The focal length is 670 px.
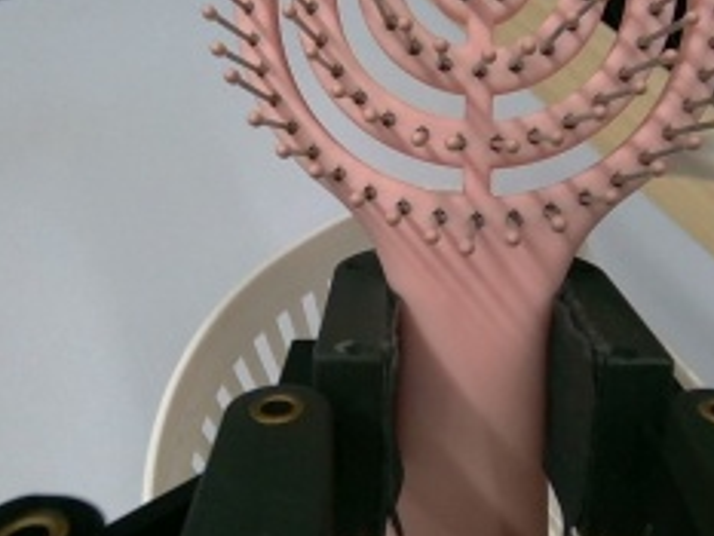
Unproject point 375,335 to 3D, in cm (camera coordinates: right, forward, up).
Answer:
(0.2, 7.7, -0.8)

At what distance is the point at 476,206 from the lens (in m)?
0.082

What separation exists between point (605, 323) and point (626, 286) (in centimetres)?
20.4

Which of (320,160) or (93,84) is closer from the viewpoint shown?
(320,160)

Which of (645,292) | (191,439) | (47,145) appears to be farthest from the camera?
(47,145)

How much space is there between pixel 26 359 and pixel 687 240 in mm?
274

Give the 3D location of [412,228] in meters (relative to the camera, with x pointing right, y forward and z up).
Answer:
(0.007, 0.083, 0.005)

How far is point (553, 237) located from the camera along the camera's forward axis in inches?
3.24

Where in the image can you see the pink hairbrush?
[470,194]

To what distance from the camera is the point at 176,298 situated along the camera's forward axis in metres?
0.278

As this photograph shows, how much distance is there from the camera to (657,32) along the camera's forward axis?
7.2cm

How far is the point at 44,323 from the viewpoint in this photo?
0.276 m

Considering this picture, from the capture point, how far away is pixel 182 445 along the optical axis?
14.6cm

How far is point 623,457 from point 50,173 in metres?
0.317

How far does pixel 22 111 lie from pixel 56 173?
56mm

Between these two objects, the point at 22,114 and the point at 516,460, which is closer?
the point at 516,460

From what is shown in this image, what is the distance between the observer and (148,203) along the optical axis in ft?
1.021

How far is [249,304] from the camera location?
0.155 m
